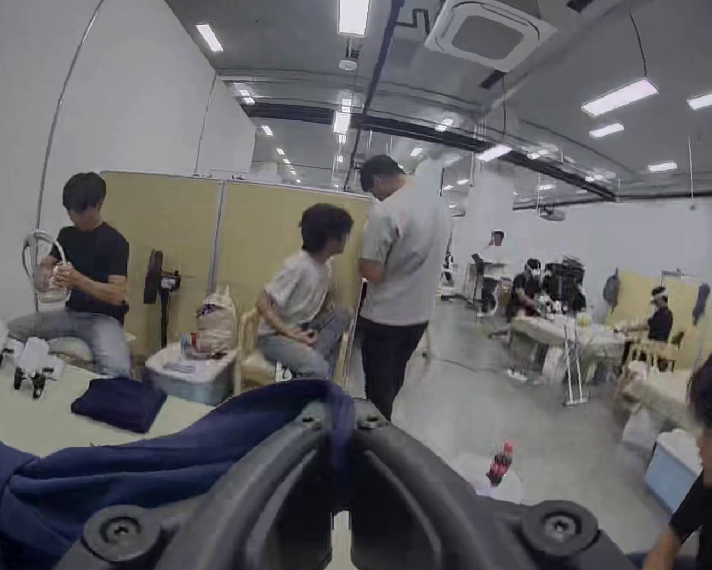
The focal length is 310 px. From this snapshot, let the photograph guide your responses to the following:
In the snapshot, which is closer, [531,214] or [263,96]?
[263,96]

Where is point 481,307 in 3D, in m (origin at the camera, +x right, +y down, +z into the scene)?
(2.832, 0.510, 6.656)

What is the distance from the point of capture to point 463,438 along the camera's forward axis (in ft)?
6.077

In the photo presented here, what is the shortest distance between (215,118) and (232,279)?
9.719ft

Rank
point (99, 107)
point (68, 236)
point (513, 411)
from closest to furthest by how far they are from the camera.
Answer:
1. point (68, 236)
2. point (99, 107)
3. point (513, 411)

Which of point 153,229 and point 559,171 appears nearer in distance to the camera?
point 153,229

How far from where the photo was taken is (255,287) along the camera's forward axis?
1949 millimetres

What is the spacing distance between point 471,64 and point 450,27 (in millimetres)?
4133

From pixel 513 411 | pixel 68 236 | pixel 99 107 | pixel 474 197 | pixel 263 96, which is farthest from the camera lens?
pixel 474 197

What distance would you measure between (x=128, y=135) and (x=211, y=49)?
17.775 ft

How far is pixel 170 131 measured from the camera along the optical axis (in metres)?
2.527

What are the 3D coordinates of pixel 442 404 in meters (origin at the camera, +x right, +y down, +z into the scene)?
(0.695, 0.957, 2.318)

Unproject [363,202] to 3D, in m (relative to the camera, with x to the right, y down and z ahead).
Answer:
(0.047, -0.506, 1.871)

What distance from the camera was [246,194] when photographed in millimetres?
1863

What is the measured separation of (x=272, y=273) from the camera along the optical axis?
1945 millimetres

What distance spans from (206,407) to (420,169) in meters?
6.927

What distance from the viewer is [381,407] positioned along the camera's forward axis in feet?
5.039

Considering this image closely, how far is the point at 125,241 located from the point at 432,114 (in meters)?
6.969

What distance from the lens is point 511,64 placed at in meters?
2.570

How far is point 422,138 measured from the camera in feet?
20.133

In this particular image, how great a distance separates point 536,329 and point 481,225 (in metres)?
4.088

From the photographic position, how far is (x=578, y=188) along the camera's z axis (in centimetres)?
695.2

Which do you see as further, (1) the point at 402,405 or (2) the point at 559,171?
(2) the point at 559,171
